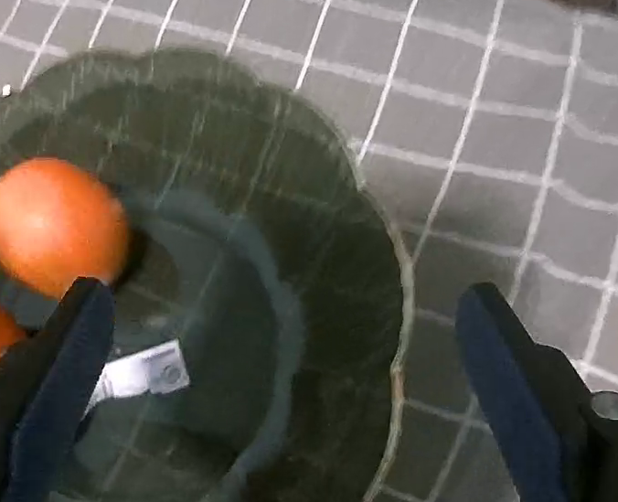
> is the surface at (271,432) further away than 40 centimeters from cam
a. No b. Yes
a
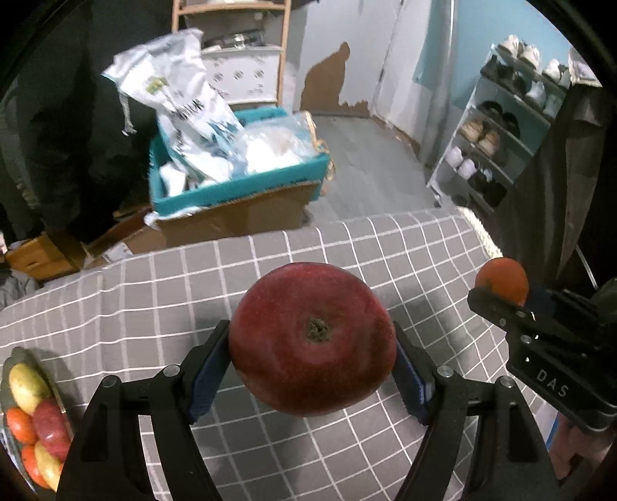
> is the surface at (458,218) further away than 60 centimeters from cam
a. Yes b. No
b
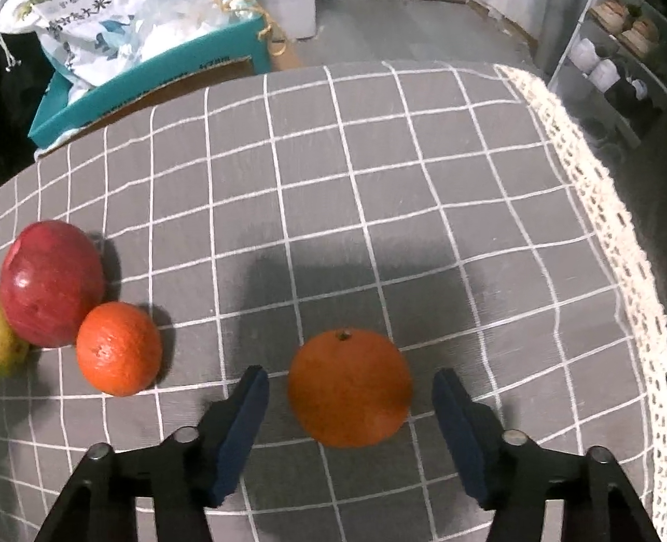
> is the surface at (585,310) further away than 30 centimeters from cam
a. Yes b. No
b
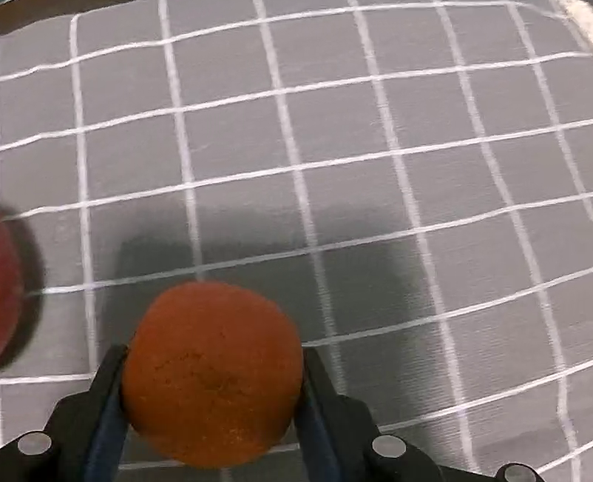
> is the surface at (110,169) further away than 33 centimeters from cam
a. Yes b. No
b
